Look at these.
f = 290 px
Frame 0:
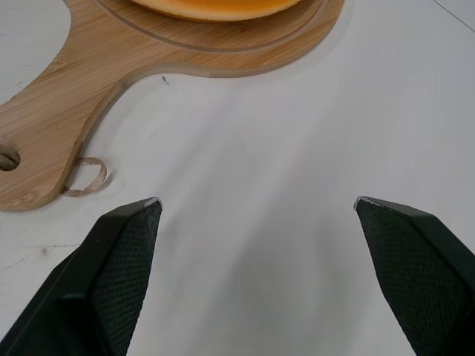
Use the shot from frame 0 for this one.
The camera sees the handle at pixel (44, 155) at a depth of 12.9 centimeters.
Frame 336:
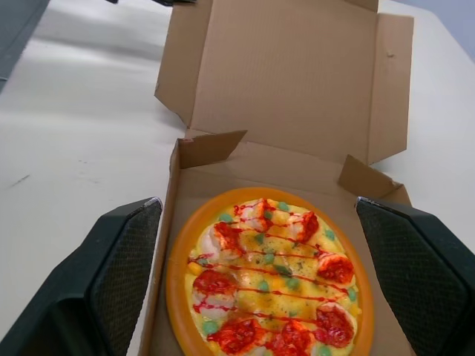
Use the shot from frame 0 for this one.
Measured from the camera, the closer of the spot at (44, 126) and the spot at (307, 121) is the spot at (44, 126).
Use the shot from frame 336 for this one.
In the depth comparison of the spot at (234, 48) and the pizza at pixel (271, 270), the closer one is the pizza at pixel (271, 270).
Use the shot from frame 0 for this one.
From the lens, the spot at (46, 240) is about 12.4 centimeters away.
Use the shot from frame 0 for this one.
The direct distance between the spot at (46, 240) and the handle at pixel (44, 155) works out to 3.7 centimeters.
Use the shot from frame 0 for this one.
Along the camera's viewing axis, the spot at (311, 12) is 17.4 centimeters out.
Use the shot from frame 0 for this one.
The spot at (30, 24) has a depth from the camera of 14.4 centimeters.
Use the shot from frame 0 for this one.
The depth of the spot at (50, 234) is 12.4 centimeters.
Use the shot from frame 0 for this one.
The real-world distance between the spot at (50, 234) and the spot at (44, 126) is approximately 4.9 centimeters.
